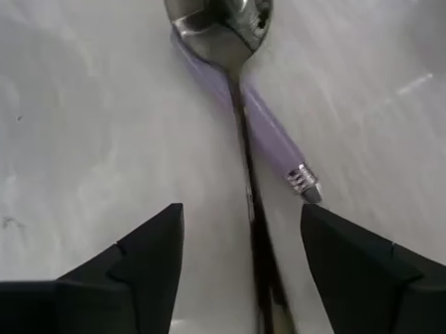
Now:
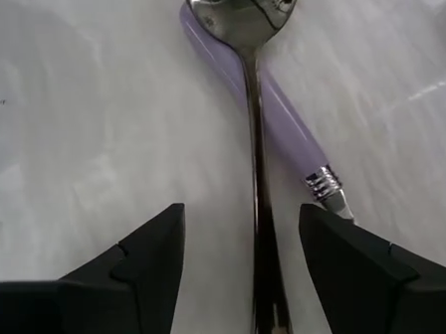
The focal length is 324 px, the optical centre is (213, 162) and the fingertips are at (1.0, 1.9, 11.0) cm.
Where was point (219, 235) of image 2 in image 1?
[217, 229]
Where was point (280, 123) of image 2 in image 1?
[262, 128]
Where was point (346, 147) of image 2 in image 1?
[325, 146]
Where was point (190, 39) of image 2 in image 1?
[180, 58]
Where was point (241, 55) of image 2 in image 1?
[225, 73]
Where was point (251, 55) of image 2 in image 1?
[234, 72]
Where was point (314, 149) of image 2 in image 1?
[292, 149]
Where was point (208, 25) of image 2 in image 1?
[194, 49]
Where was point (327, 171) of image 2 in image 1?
[304, 168]
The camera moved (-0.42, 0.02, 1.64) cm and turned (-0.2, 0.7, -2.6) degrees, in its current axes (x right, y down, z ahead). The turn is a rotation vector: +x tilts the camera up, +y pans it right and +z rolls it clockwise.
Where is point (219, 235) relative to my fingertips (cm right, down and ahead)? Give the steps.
Match in image 1: (217, 229)
Lens distortion: small
With the camera's turn undone = (217, 229) rotated by (0.2, -0.7, 2.6) degrees = (210, 228)
Parallax in x = 210 - 219 = -9 px, too small to triangulate
Estimated depth ≈ 11.9 cm
Right of the camera = (x - centre x) * depth / focal length = (219 - 213) * 11.9 / 324 = 0.2 cm
Down from the camera = (y - centre y) * depth / focal length = (235 - 162) * 11.9 / 324 = 2.7 cm
From the fingertips = (right, down, depth) - fingertips = (0.2, 2.7, 11.9) - (1.0, 1.9, 11.0) = (-0.8, 0.8, 0.9) cm
Would closing now pinch that exact spot? maybe
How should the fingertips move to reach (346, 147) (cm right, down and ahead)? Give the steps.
Match in image 1: (325, 146)
Lens distortion: small
With the camera's turn undone = (325, 146) rotated by (0.2, -0.7, 2.6) degrees = (321, 150)
Parallax in x = 321 - 346 = -25 px
Pixels from centre = 321 - 213 = 108 px
Depth = (focal length * move right - pixels from centre * move ahead) / parallax = (324 * (-0.42) - 108 * 1.64) / (-25) = (-136.08 - 177.12) / (-25) = -313.2 / (-25) = 12.5 cm
Right of the camera = (x - centre x) * depth / focal length = (346 - 213) * 12.5 / 324 = 5.1 cm
Down from the camera = (y - centre y) * depth / focal length = (147 - 162) * 12.5 / 324 = -0.6 cm
From the fingertips = (right, down, depth) - fingertips = (5.1, -0.6, 12.5) - (1.0, 1.9, 11.0) = (4.1, -2.5, 1.5) cm
Would closing now pinch that exact spot? no
